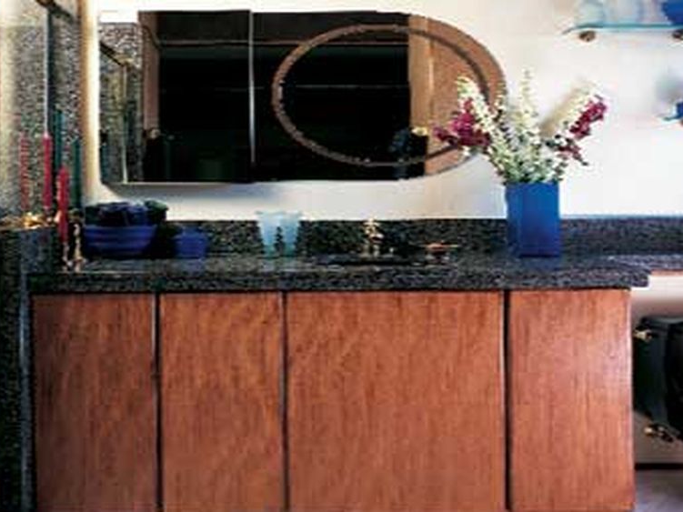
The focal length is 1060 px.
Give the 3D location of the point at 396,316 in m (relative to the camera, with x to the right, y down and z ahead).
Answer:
(0.15, 0.17, 2.95)

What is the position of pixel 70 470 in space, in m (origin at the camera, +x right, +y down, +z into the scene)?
(-0.77, 0.61, 3.00)

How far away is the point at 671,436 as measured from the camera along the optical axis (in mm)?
3347

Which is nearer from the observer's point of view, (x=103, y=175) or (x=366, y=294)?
(x=366, y=294)

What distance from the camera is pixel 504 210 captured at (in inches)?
148

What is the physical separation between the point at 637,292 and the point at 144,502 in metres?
1.86

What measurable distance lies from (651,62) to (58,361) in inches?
89.2

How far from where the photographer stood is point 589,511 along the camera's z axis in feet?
9.80

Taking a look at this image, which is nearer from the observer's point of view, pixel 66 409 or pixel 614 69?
pixel 66 409

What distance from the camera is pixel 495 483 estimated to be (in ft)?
9.79

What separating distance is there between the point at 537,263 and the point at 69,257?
57.0 inches

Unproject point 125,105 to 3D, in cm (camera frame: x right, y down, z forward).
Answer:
(-76, -53, 374)

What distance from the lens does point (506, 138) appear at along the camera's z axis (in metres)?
3.54

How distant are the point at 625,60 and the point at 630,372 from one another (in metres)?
1.29

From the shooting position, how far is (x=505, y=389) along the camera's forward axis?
9.72 feet

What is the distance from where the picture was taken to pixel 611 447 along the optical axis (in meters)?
2.97

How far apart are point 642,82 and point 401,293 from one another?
1.41 m

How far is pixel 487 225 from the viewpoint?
12.3 feet

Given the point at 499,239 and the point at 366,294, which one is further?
the point at 499,239

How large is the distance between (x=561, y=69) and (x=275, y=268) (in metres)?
1.37

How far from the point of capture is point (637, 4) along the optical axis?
3.73 m
